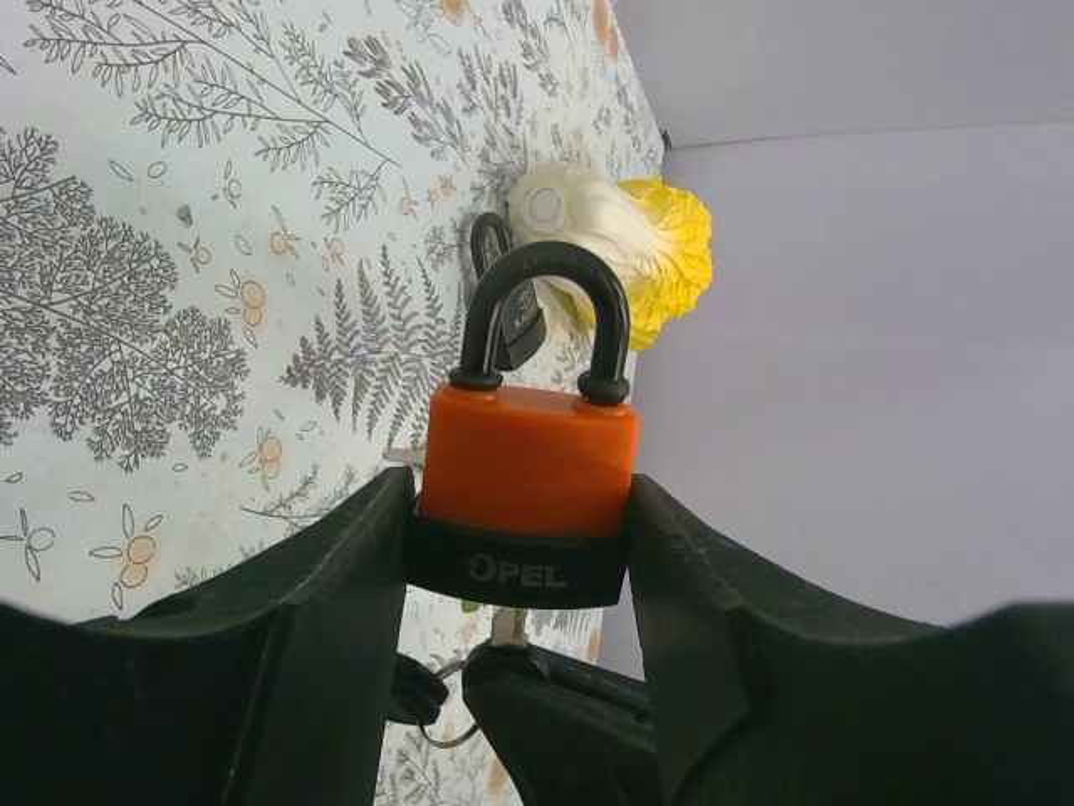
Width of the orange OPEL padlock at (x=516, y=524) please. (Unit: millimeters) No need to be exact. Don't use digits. forty millimetres
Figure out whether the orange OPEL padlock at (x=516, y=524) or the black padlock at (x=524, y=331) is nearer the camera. the orange OPEL padlock
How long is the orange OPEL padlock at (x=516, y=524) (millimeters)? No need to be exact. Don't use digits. seventy millimetres
